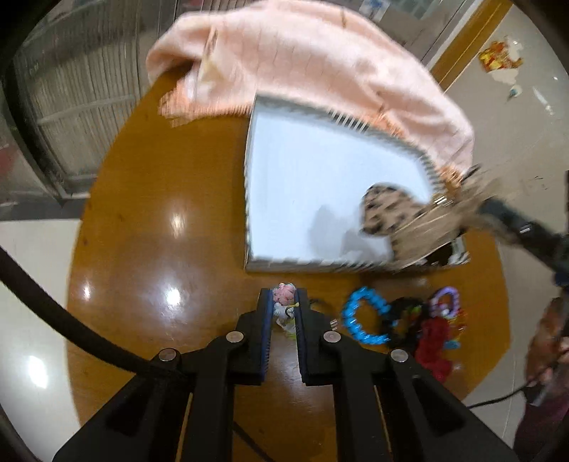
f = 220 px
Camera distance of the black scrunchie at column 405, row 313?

22.1 cm

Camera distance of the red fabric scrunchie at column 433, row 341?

18.9 cm

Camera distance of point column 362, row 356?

6.6 cm

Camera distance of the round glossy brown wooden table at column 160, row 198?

19.1 cm

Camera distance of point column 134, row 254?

16.4 cm

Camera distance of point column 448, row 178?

39.9 cm

